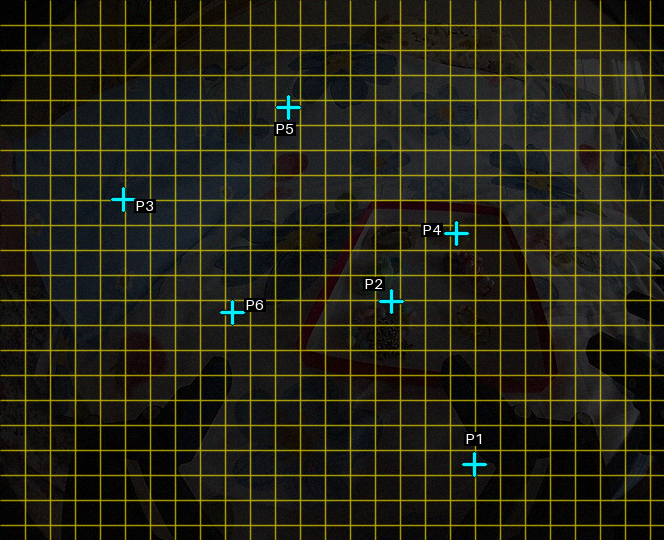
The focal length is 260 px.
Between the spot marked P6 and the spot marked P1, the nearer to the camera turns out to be the spot marked P1.
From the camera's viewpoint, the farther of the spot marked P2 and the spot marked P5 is the spot marked P5.
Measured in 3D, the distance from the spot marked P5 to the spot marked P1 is 31in.
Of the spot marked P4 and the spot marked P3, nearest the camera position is the spot marked P4.
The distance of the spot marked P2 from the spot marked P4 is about 5in.
